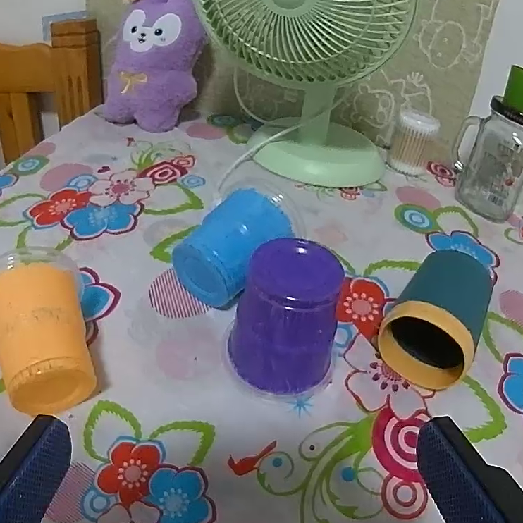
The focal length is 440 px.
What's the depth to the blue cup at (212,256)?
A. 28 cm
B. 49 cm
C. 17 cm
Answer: A
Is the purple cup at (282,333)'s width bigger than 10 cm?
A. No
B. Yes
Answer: A
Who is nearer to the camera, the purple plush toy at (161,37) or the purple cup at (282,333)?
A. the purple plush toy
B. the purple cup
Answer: B
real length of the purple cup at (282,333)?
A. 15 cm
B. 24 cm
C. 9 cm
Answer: C
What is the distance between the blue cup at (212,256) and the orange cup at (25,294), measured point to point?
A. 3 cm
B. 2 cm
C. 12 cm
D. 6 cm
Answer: C
